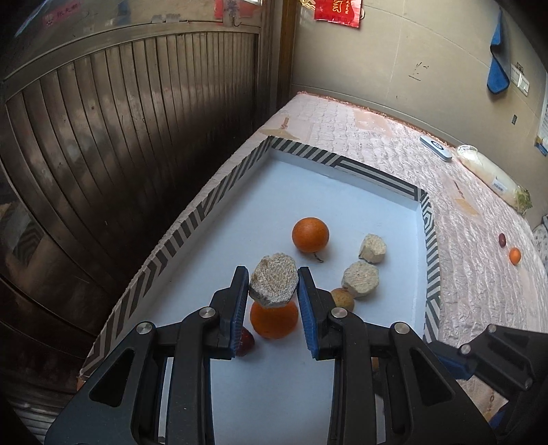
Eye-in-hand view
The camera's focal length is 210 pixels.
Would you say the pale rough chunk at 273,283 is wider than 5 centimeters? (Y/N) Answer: N.
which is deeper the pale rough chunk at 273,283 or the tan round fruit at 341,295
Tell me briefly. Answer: The tan round fruit is deeper.
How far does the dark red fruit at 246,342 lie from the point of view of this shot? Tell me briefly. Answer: 12.5 centimeters from the camera.
